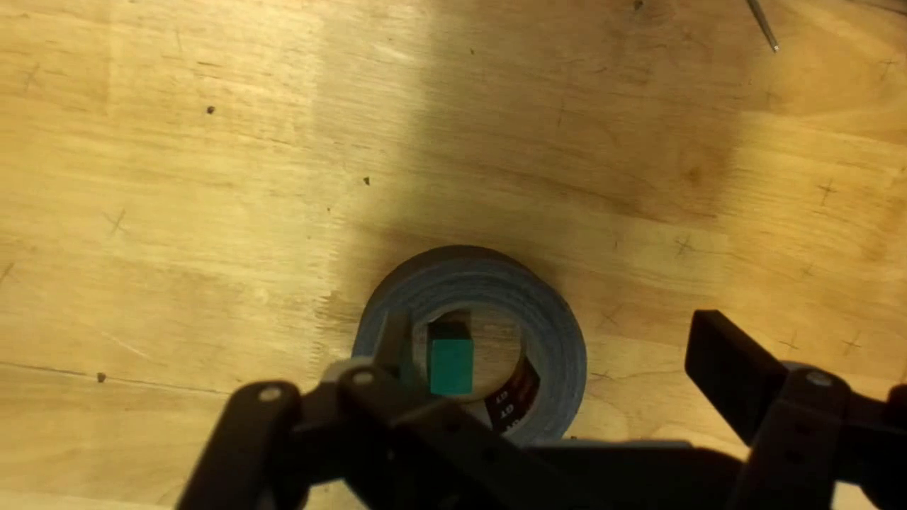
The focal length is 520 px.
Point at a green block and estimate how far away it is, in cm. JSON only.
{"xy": [448, 349], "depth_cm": 29.3}
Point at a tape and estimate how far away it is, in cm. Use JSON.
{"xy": [451, 278], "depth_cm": 26.3}
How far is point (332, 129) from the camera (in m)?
0.295
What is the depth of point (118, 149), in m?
0.287
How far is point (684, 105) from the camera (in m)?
0.311
